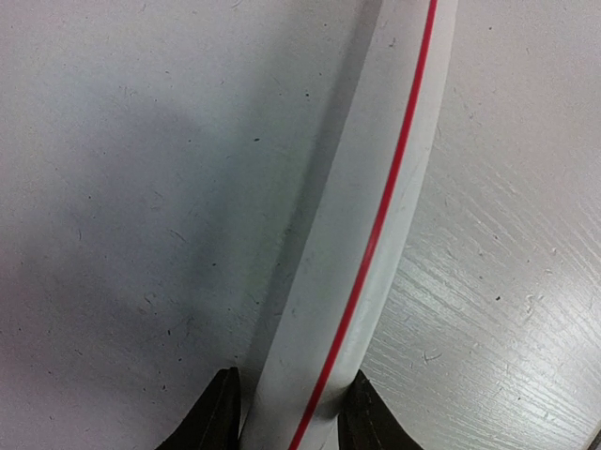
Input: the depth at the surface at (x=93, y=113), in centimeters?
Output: 8.8 centimeters
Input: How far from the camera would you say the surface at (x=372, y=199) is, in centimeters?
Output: 8.6 centimeters
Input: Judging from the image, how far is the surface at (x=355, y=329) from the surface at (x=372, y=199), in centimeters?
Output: 3.7 centimeters
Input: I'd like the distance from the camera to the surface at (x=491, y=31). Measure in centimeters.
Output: 10.0 centimeters
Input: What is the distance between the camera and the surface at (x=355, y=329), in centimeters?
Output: 8.5 centimeters
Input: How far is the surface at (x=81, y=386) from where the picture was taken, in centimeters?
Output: 8.8 centimeters
